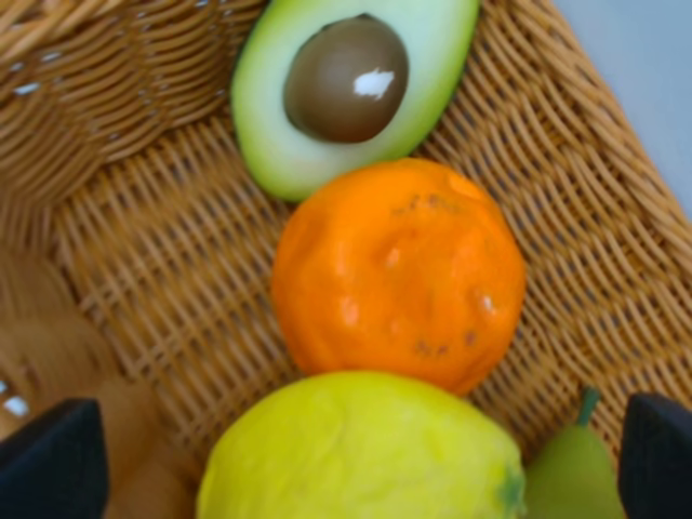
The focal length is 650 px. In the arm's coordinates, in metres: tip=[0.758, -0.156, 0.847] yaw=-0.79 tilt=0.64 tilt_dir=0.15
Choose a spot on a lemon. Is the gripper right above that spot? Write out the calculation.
Lemon: pixel (362, 449)
Where the gripper would land: (284, 405)
Error right in the picture ≈ 0.011 m
Error up in the picture ≈ -0.008 m
Picture right, in the arm's axes = (cos(yaw), sin(yaw)) = (cos(-0.79), sin(-0.79)) = (0.704, -0.710)
Picture up, in the arm's axes = (-sin(yaw), cos(yaw)) = (0.710, 0.704)
Move = error right × picture right + error up × picture up = 0.011 × (0.704, -0.710) + (-0.008) × (0.710, 0.704) = (0.002, -0.013) m
New position = tip + move = (0.758, -0.156) + (0.002, -0.013) = (0.760, -0.169) m
Distance to move = √(0.002² + (-0.013)²) = 0.013 m
Lined up (within 0.02 m)? 0.013 < 0.02, so yes
